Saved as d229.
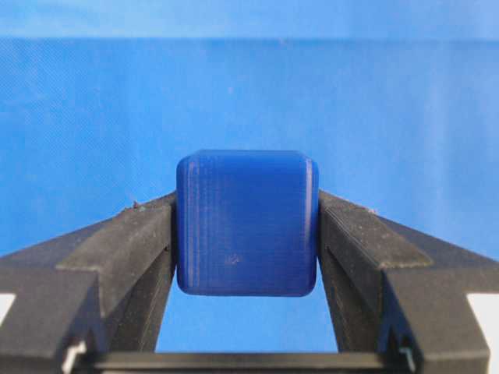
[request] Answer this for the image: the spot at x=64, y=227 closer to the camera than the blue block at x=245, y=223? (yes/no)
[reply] No.
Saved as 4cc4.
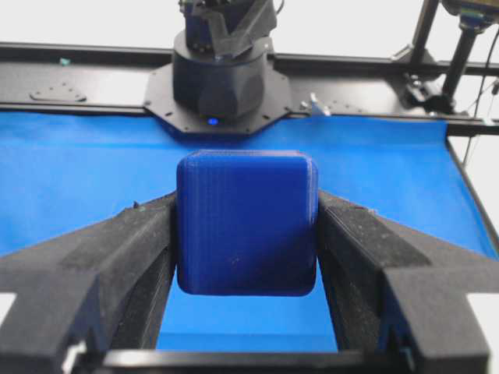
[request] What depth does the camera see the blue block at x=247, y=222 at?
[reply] 13.8 cm.
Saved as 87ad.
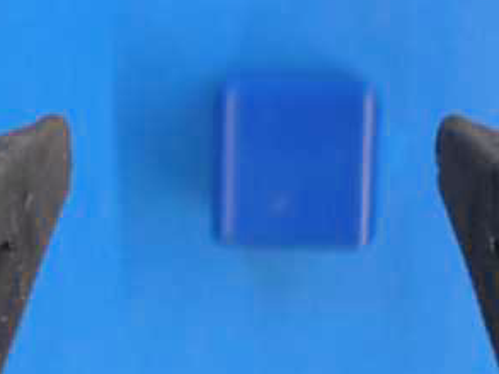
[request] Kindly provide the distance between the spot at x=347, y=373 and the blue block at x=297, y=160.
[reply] 7.7 cm.
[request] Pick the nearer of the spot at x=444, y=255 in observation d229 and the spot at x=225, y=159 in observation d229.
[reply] The spot at x=444, y=255 in observation d229.
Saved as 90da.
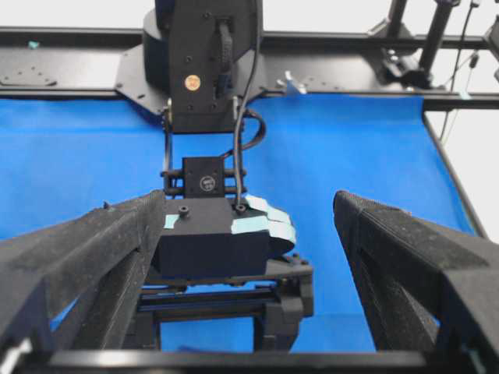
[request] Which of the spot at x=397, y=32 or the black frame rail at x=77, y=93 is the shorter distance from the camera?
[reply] The black frame rail at x=77, y=93.
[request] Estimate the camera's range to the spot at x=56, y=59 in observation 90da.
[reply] 73.4 cm.
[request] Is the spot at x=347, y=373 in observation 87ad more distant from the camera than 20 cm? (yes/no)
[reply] Yes.
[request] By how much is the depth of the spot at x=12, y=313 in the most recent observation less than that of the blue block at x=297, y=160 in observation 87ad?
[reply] 17.5 cm.
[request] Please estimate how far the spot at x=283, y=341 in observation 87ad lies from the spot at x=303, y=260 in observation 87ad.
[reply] 2.4 cm.
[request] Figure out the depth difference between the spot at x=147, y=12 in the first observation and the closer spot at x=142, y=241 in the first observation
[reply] 15.9 cm.
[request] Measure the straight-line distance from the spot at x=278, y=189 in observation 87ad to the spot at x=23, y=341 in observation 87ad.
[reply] 9.4 cm.
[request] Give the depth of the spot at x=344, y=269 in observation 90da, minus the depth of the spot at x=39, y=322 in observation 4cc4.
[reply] 40.3 cm.
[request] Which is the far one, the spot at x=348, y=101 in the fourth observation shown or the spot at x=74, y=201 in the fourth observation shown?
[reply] The spot at x=348, y=101 in the fourth observation shown.
